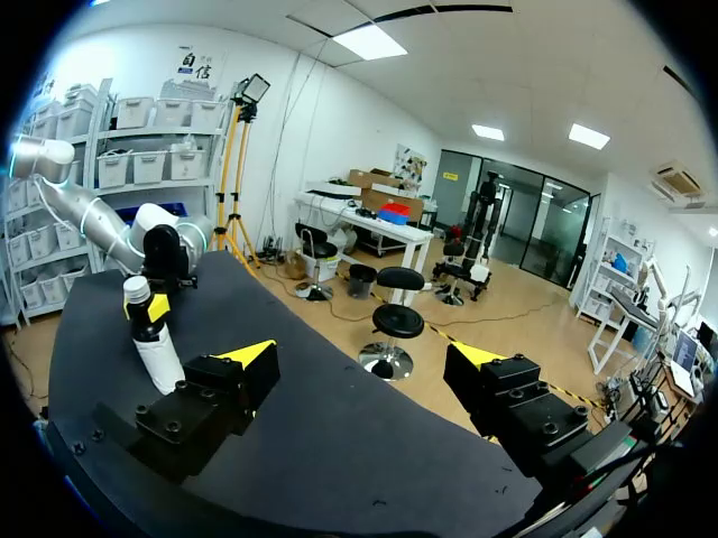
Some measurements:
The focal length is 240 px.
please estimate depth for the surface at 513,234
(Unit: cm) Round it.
455 cm
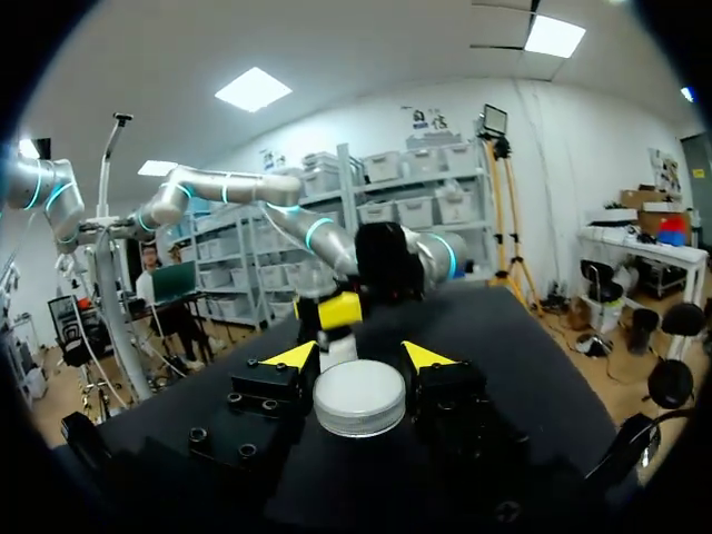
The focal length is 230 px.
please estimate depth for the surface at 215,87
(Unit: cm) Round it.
152 cm
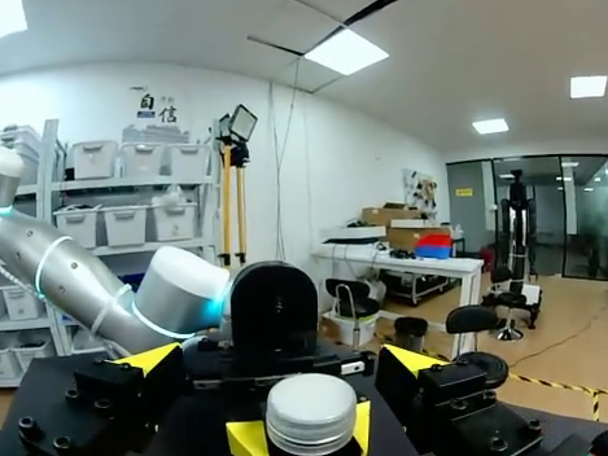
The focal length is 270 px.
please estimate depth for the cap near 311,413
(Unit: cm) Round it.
8 cm
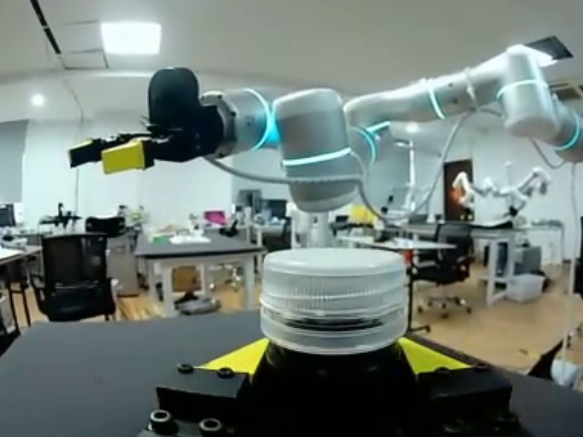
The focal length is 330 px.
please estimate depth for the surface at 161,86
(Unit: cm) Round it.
33 cm
